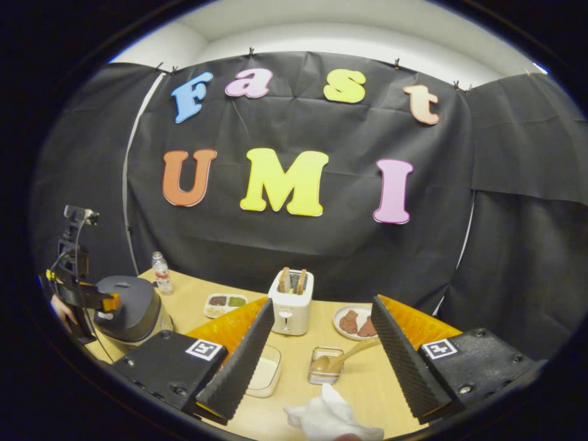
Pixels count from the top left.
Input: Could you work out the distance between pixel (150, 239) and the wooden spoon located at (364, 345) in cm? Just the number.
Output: 107.4
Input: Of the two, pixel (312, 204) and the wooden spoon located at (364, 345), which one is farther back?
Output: pixel (312, 204)
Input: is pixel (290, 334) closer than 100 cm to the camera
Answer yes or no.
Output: Yes
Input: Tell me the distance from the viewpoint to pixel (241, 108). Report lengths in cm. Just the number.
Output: 77.7
